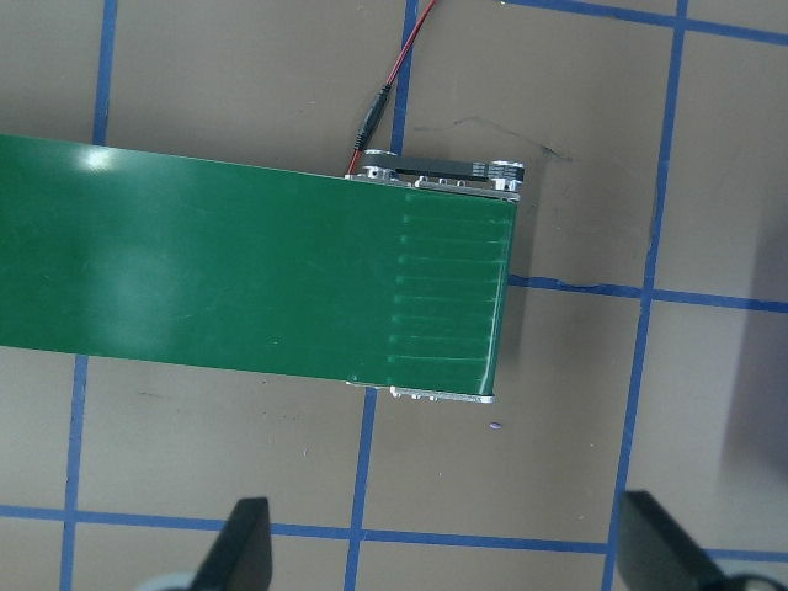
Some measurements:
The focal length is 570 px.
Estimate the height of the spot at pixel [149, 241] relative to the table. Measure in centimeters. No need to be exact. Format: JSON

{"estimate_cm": 7}

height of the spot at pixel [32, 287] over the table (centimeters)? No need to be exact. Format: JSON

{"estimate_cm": 7}

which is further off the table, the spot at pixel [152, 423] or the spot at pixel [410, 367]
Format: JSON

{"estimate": "spot at pixel [410, 367]"}

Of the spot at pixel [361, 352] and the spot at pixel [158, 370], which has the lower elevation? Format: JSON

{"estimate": "spot at pixel [158, 370]"}

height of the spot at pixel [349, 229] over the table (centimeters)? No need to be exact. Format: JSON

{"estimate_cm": 7}

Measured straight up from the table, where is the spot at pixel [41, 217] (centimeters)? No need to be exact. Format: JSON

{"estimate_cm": 7}

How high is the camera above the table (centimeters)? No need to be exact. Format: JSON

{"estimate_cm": 49}

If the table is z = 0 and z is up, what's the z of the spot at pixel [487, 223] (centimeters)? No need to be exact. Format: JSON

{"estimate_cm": 7}

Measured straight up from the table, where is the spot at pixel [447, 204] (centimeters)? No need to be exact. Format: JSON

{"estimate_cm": 7}

